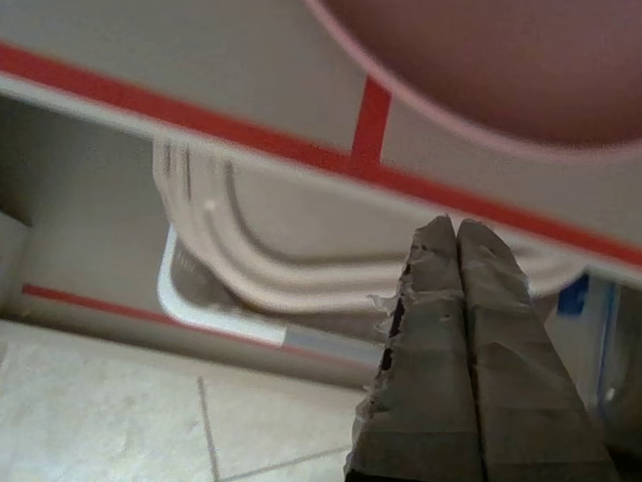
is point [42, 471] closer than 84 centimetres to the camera Yep
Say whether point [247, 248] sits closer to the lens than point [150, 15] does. Nope
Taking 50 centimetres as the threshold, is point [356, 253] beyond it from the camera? Nope
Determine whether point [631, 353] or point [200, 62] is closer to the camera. Point [200, 62]
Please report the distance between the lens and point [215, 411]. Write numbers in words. Sixty-two centimetres
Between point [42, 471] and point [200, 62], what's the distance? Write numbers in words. Fifty-six centimetres
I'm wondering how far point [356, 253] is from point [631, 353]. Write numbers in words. Thirty centimetres
